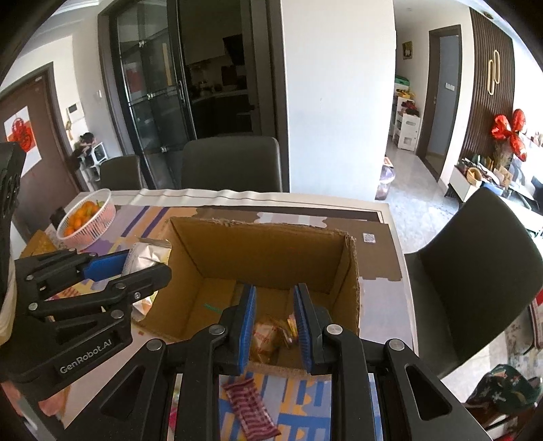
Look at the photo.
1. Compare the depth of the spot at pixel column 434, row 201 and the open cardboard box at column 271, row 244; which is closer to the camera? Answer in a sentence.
Depth-wise, of the spot at pixel column 434, row 201 and the open cardboard box at column 271, row 244, the nearer is the open cardboard box at column 271, row 244.
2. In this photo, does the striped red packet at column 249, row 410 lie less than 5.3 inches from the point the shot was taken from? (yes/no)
No
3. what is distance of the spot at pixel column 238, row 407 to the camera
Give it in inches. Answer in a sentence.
The camera sees the spot at pixel column 238, row 407 at a depth of 8.0 inches.
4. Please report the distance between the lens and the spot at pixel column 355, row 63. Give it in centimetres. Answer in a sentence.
The estimated depth of the spot at pixel column 355, row 63 from the camera is 75.8 centimetres.
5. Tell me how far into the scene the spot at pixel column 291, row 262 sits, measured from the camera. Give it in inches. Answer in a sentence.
Relative to the camera, the spot at pixel column 291, row 262 sits at a depth of 10.7 inches.
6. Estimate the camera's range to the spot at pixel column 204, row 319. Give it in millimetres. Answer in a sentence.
The depth of the spot at pixel column 204, row 319 is 304 millimetres.
